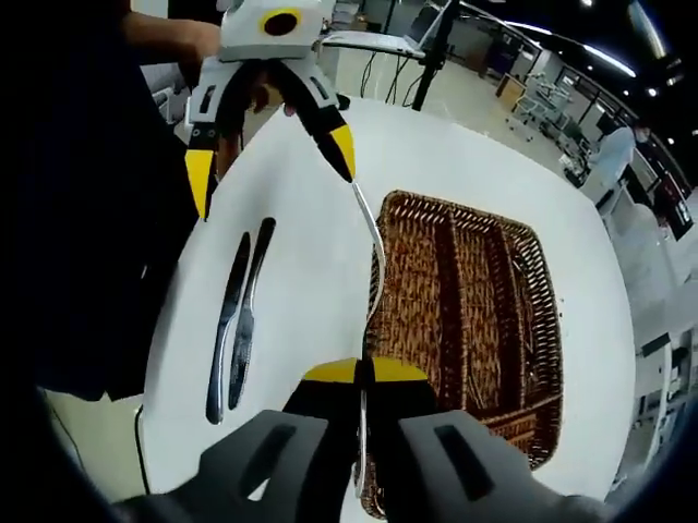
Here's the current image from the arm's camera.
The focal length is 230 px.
From the viewpoint of this photo, the knives at pixel (244, 325) are 8.3 in away.
The range offset of the spot at (382, 226) beyond the spot at (398, 376) is 6.5 in.
The distance from the camera to the spot at (501, 259) comes out to 10.5 in.
Of the spot at (486, 98) and the spot at (244, 193), the camera is farther from the spot at (486, 98).
Of the spot at (492, 156) and the spot at (301, 259), the one sitting further away is the spot at (492, 156).
